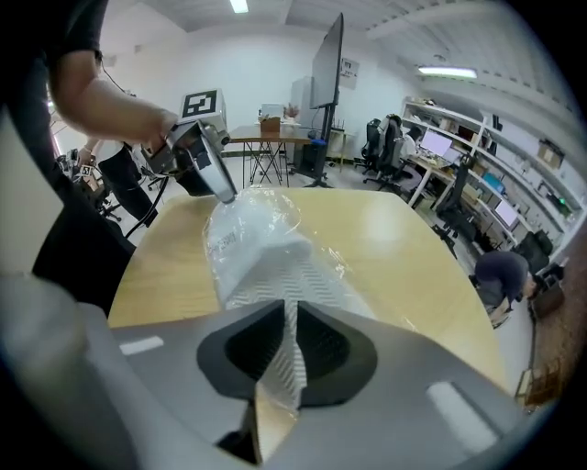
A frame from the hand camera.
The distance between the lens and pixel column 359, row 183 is 83.8 in.
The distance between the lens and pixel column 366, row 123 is 86.4 in.
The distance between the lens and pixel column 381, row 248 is 7.7 in.
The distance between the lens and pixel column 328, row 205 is 10.3 in.
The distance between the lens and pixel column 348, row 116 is 81.4 in.
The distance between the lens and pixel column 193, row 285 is 5.1 in.
